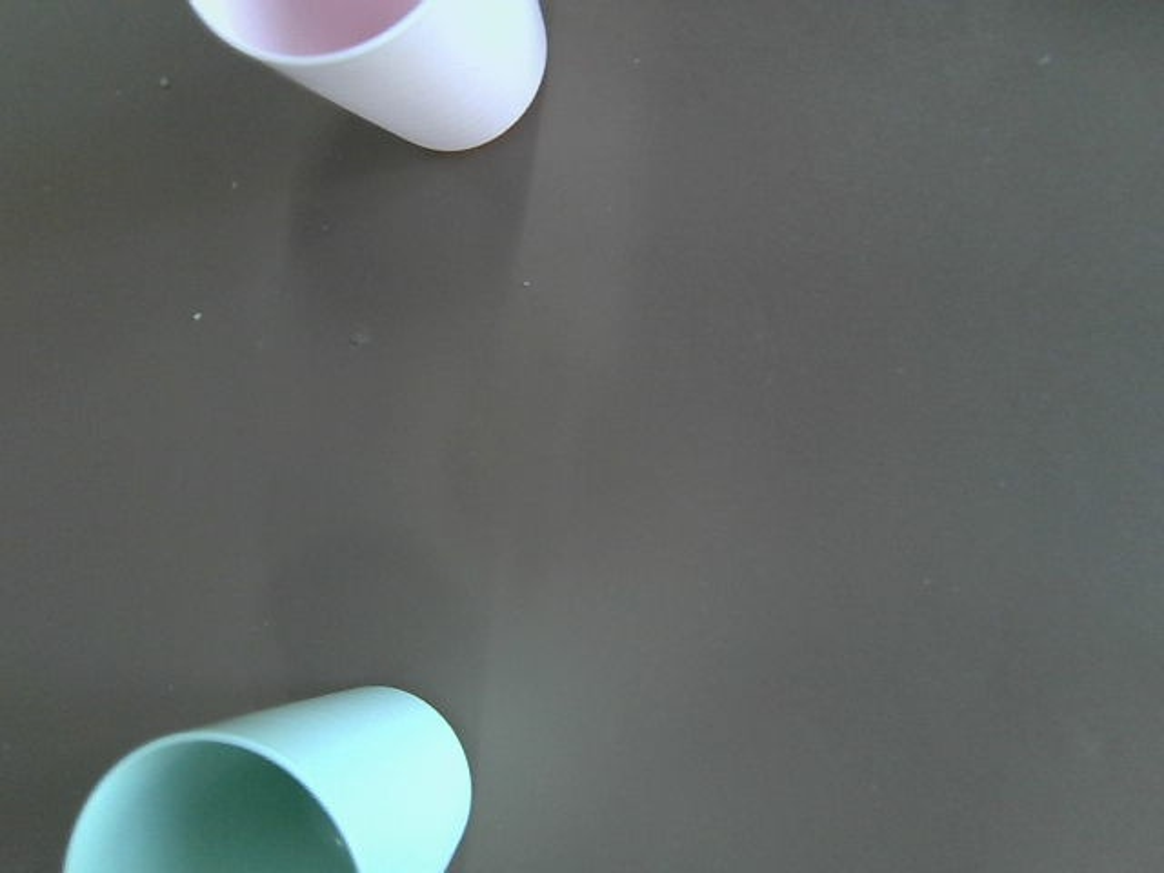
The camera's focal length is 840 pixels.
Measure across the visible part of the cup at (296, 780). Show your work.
Real span: about 9.7 cm
Opposite edges: (102, 780), (468, 780)
Apparent span = 468 - 102 = 366 px
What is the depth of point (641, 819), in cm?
23.8
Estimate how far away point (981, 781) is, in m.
0.218
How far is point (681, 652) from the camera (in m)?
0.237
